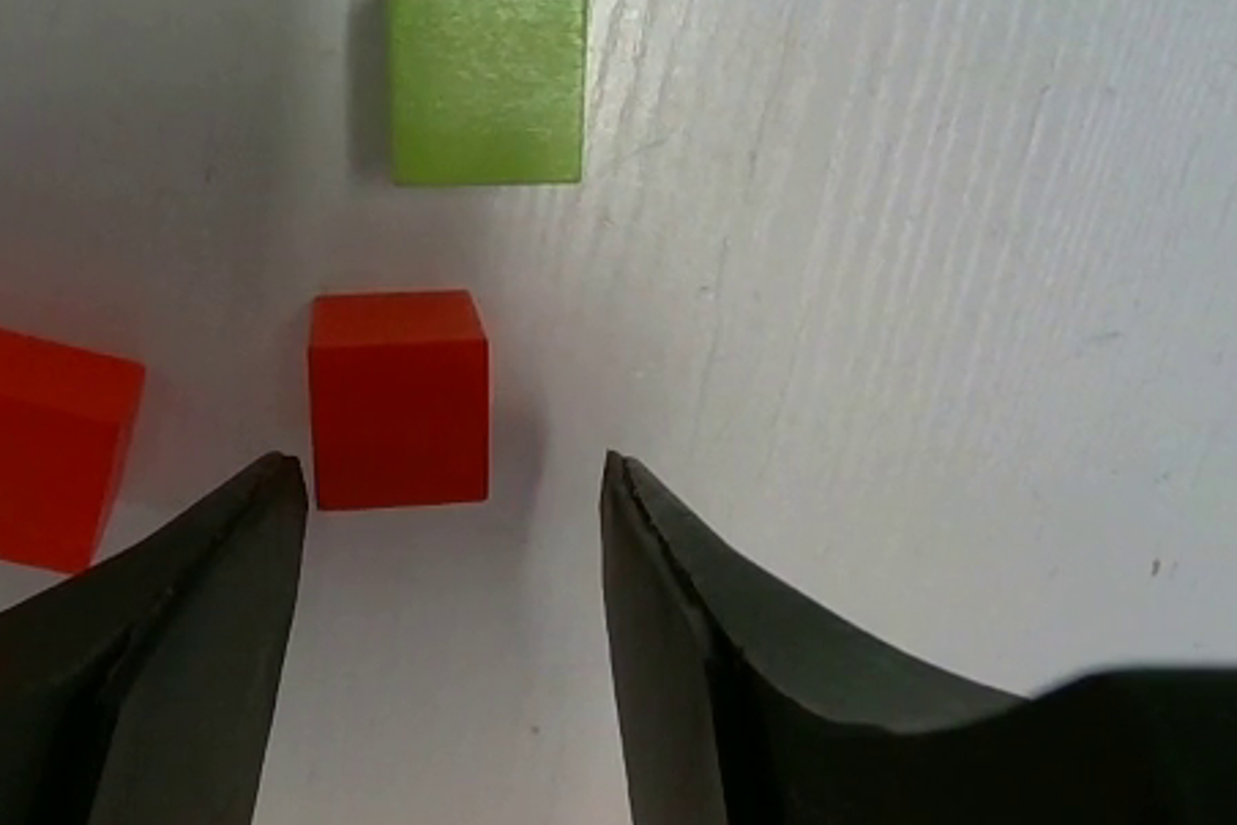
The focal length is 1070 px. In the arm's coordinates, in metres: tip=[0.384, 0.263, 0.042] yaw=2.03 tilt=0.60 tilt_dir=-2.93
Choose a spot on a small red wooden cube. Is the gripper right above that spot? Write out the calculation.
Small red wooden cube: at (394, 359)
Where the gripper would land: (447, 471)
Offset right in the picture ≈ -0.007 m
Offset up in the picture ≈ 0.017 m
Picture right, in the arm's axes = (cos(yaw), sin(yaw)) = (cos(2.03), sin(2.03)) = (-0.443, 0.896)
Picture up, in the arm's axes = (-sin(yaw), cos(yaw)) = (-0.896, -0.443)
Move = offset right · picture right + offset up · picture up = -0.007 · (-0.443, 0.896) + 0.017 · (-0.896, -0.443) = (-0.012, -0.014) m
Goal = tip + move = (0.384, 0.263) + (-0.012, -0.014) = (0.372, 0.249) m
Distance to move = √((-0.012)² + (-0.014)²) = 0.018 m
Lined up (within 0.02 m)? 0.018 < 0.02, so yes
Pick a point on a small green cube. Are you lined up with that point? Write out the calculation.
Small green cube: at (484, 58)
Where the gripper would land: (447, 471)
Offset right in the picture ≈ 0.005 m
Offset up in the picture ≈ 0.057 m
Picture right, in the arm's axes = (cos(yaw), sin(yaw)) = (cos(2.03), sin(2.03)) = (-0.443, 0.896)
Picture up, in the arm's axes = (-sin(yaw), cos(yaw)) = (-0.896, -0.443)
Move = offset right · picture right + offset up · picture up = 0.005 · (-0.443, 0.896) + 0.057 · (-0.896, -0.443) = (-0.053, -0.021) m
Goal = tip + move = (0.384, 0.263) + (-0.053, -0.021) = (0.331, 0.242) m
Distance to move = √((-0.053)² + (-0.021)²) = 0.057 m
Lined up (within 0.02 m)? 0.057 ≥ 0.02, so no
